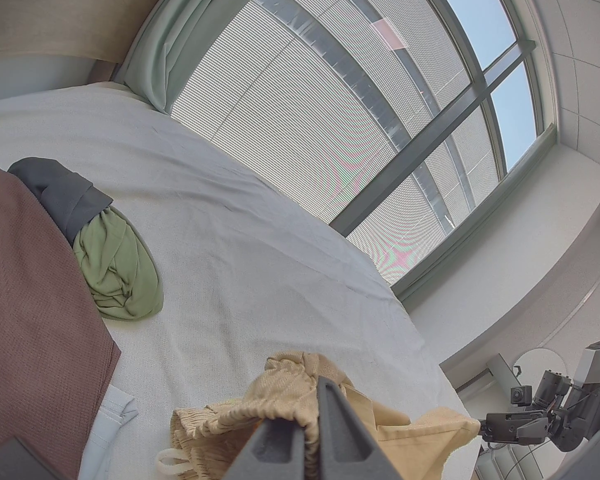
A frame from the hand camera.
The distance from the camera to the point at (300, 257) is 644 millimeters.
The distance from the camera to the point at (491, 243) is 1574 millimeters.
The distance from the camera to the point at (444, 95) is 1206 millimeters.
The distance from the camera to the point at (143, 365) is 160 millimeters.
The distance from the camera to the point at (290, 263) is 567 millimeters.
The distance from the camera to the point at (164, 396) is 150 millimeters.
